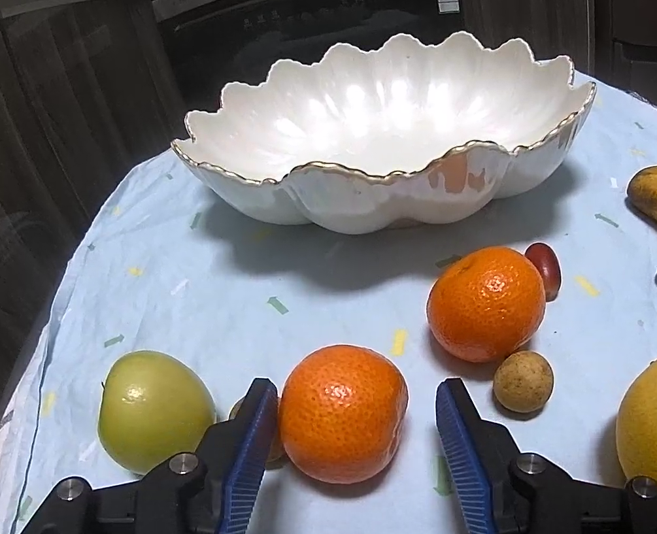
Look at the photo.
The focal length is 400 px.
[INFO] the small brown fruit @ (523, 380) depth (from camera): 0.118 m
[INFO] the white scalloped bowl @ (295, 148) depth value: 0.327 m
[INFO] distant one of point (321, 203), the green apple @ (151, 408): point (321, 203)
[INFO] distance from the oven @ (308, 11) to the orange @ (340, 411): 0.763 m
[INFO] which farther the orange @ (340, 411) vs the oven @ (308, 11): the oven
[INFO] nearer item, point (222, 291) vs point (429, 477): point (429, 477)
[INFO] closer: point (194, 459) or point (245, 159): point (194, 459)
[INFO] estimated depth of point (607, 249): 0.176 m
